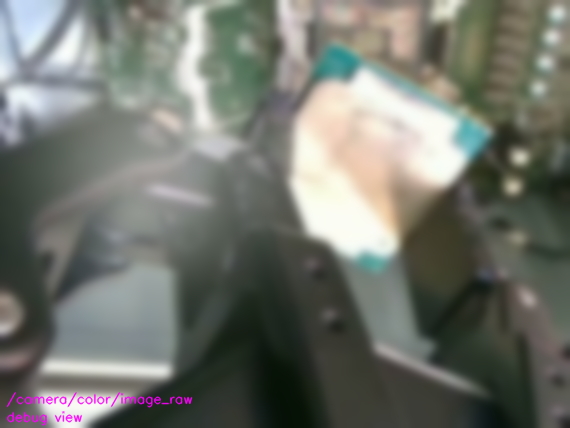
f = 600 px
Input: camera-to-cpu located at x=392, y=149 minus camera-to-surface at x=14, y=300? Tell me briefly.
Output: 6.9 centimeters, approximately.
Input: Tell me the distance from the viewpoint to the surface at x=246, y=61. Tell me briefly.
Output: Estimated at 32.1 centimeters.
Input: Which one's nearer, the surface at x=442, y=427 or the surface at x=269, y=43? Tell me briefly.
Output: The surface at x=442, y=427, I think.
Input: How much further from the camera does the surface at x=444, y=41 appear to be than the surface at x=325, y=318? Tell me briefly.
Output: by 22.4 centimeters
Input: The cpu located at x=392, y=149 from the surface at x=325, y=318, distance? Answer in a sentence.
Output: That's roughly 6.5 centimeters.
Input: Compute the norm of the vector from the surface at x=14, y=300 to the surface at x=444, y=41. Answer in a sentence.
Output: I get 28.0 centimeters.
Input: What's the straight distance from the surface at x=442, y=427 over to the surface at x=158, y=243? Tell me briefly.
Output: roughly 5.6 centimeters
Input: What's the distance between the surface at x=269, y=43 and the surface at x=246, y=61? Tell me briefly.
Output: Around 1.6 centimeters, point to point.
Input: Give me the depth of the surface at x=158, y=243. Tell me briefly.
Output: Somewhere near 10.7 centimeters.
